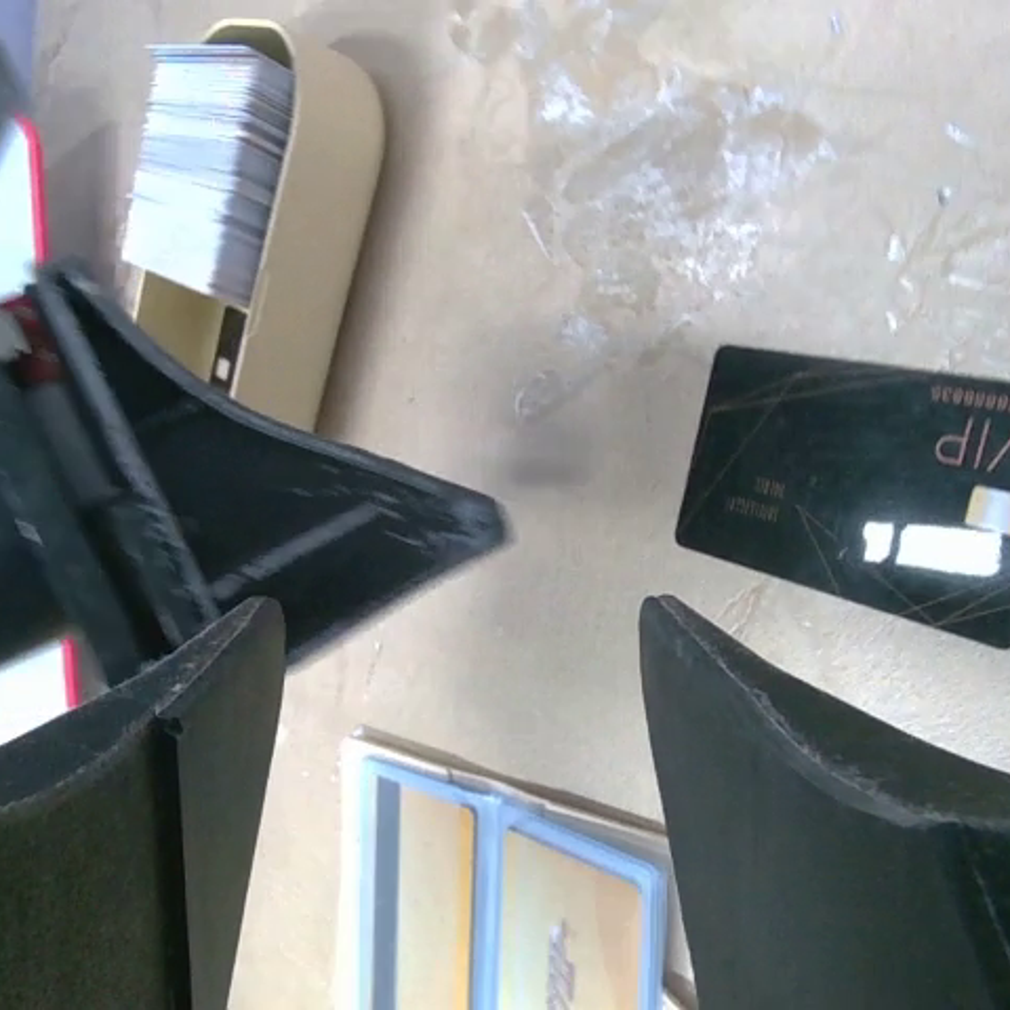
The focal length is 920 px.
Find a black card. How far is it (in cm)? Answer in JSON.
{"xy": [876, 474], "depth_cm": 20.5}
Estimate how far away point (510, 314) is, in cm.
29.0
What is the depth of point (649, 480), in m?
0.251
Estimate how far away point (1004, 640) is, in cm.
18.5
